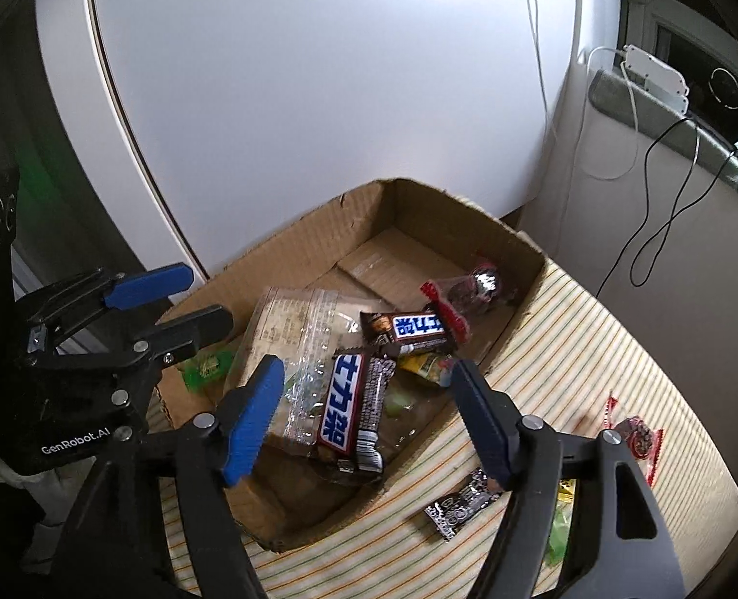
Operator: Depth to the striped cloth located at (572,328), please. (Unit: cm) Digits only.
Robot: 22.1
Operator: Which object lies further away from the lens, the spot at pixel (617,217) or the black-and-silver sachet located at (461,507)?
Robot: spot at pixel (617,217)
Operator: How far from the camera would you say the yellow packet located at (424,367) is? (Unit: cm) Digits only.
Robot: 19.5
Operator: Quick one: depth of the white panel located at (315,76)? (Unit: cm) Digits only.
Robot: 17.9
Operator: farther from camera: the spot at pixel (272,432) than the red-edged sweet bag located at (466,289)?
Robot: No.
Operator: Say how much deeper the spot at pixel (357,274) sits than the spot at pixel (179,313). (Unit: cm) Digits only.
Robot: 8.1
